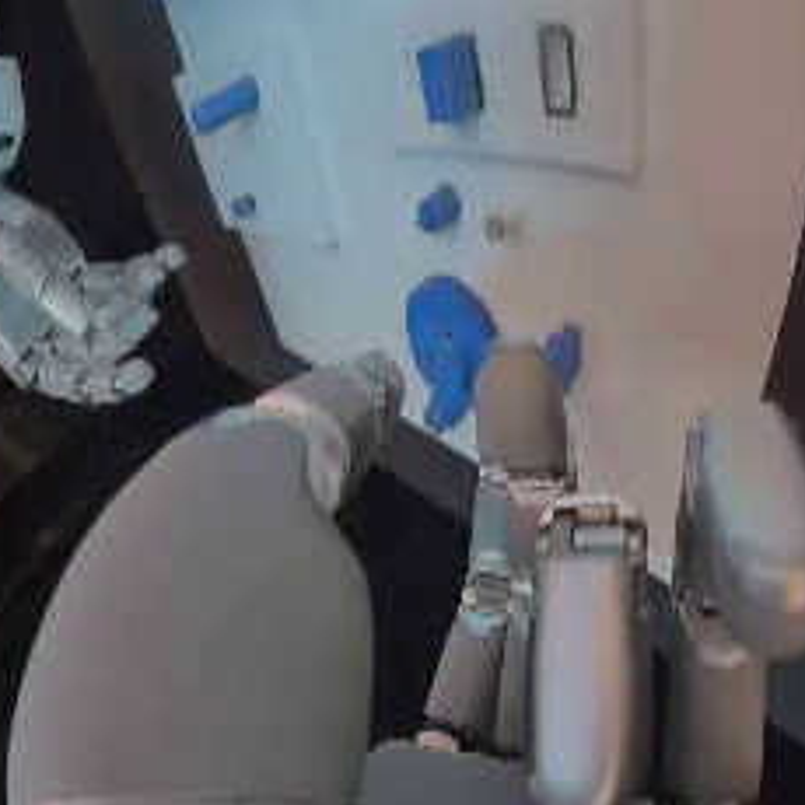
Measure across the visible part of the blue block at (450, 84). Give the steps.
Physical size ~ 2.3 cm
Opposite edges: (443, 40), (457, 119)
Size in pixels = sqrt((457 - 443)**2 + (119 - 40)**2) = 80 px
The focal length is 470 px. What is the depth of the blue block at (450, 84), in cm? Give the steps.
Distance = focal length * physical size / size in pixels = 470 * 2.3 / 80 = 13.5 cm
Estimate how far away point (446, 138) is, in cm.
17.3
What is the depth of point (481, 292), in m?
0.22
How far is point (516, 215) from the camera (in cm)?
17.9
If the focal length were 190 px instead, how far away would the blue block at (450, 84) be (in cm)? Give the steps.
Distance = focal length * physical size / size in pixels = 190 * 2.3 / 80 = 5.5 cm
